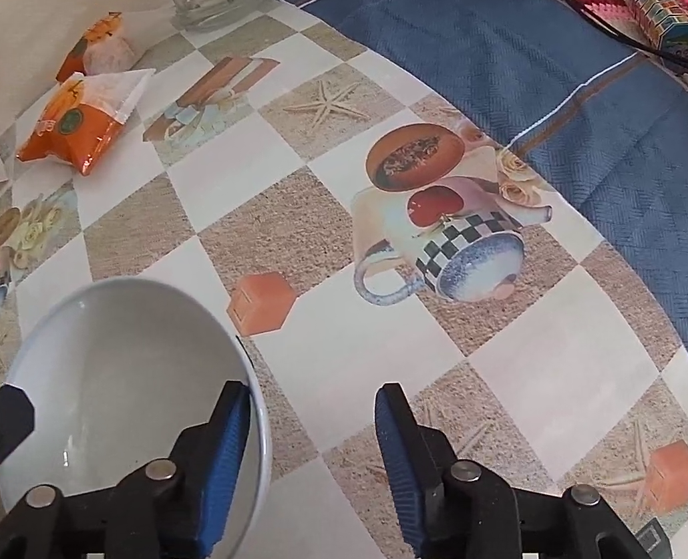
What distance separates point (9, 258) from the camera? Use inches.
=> The depth is 8.7 in.
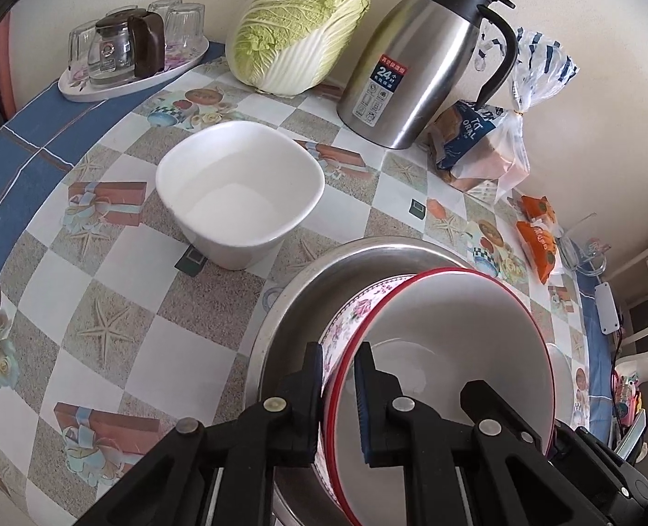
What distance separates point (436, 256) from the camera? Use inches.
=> The depth is 8.1 in.
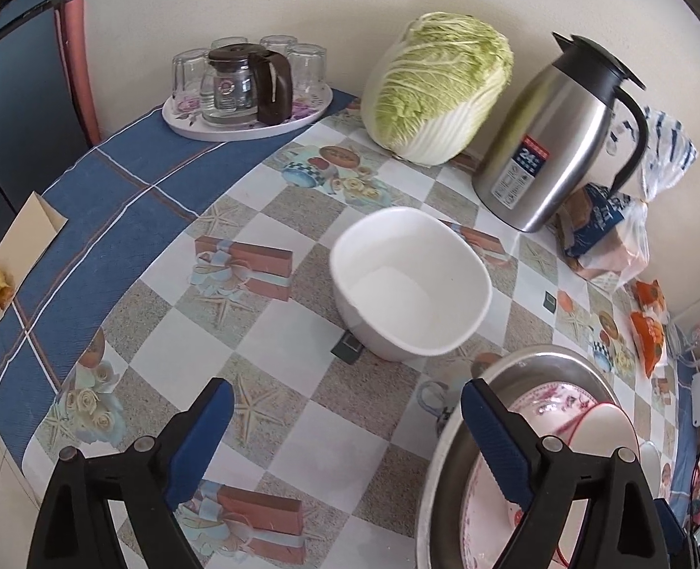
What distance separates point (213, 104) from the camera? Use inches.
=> The depth is 12.5 in.
